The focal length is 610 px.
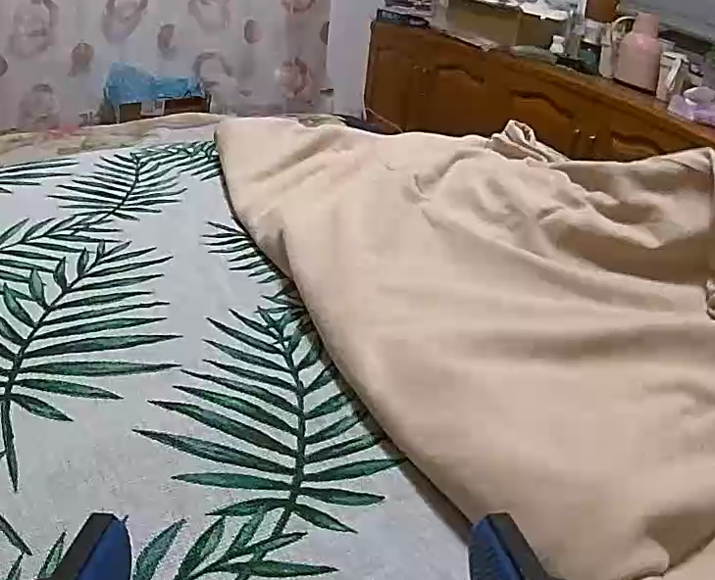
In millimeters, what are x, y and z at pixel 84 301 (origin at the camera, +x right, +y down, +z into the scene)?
(-106, 2, 222)

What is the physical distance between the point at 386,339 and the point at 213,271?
0.288ft

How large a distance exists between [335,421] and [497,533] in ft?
0.288

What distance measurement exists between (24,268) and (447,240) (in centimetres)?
18.9

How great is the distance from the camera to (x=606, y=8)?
1.768 metres

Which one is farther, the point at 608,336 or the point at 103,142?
the point at 103,142

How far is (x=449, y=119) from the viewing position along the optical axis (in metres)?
1.953

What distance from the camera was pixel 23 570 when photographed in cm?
11.8

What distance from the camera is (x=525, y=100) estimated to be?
165.1cm

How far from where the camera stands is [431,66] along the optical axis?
6.481ft

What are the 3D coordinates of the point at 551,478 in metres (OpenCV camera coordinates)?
(0.052, 0.048, 0.150)

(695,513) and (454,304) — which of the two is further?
(454,304)

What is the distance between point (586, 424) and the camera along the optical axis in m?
0.167

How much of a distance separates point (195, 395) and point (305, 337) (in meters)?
0.052

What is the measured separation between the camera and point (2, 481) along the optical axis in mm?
140

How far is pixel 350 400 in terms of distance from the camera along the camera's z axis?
195mm

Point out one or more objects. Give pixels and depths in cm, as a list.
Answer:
- wooden dresser [589, 107]: 146.1 cm
- beige garment [521, 324]: 20.8 cm

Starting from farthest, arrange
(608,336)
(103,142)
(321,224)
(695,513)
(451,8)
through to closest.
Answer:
(451,8) → (103,142) → (321,224) → (608,336) → (695,513)
